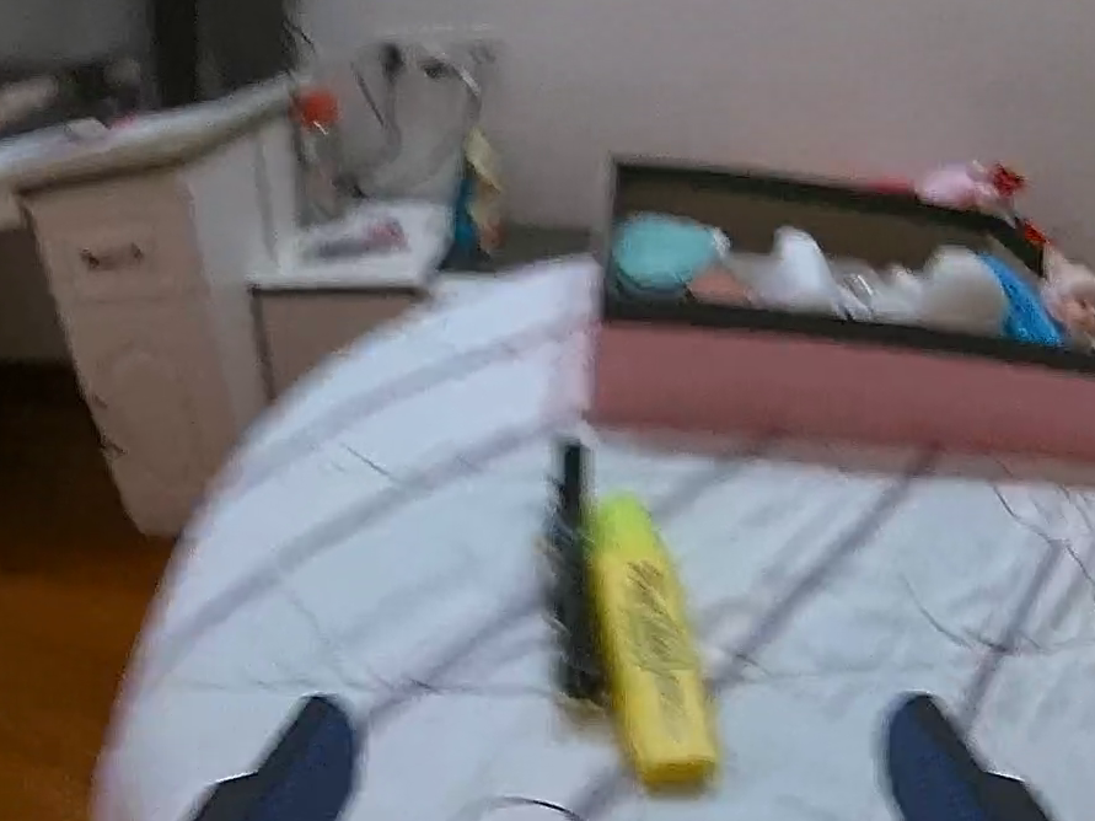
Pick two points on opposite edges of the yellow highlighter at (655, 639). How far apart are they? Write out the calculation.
Actual span ≈ 2.5 cm
Opposite edges: (603, 652), (690, 632)
Apparent span = √((690 - 603)² + (652 - 632)²) = 89 px
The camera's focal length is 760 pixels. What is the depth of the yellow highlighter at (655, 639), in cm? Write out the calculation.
Distance = focal length × actual span / apparent span = 760 × 2.5 / 89 = 21.3 cm
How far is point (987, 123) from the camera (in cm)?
125.6
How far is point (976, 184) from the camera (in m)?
1.194
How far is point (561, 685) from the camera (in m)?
0.205
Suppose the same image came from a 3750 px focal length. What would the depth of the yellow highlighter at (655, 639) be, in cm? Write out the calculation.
Distance = focal length × actual span / apparent span = 3750 × 2.5 / 89 = 105.3 cm
